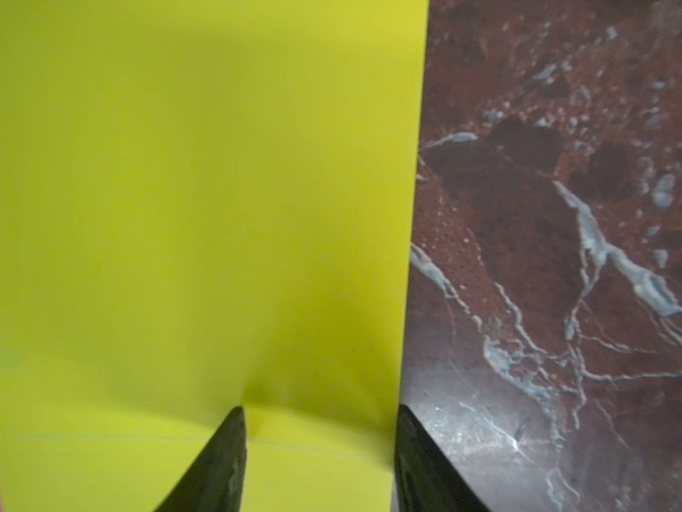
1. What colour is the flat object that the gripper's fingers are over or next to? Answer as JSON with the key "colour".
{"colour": "yellow"}
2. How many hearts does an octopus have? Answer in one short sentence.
An octopus has three hearts.
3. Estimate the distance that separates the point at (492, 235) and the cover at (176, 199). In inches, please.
It comes to 3.8 inches.
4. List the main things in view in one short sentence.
There is a flat yellow object, a dark reddish-brown stone-like surface with pale veins, and two dark gripper fingers.
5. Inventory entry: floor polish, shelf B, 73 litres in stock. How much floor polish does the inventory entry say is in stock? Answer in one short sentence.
The entry says 73 litres of floor polish are in stock.
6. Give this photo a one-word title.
Yellow
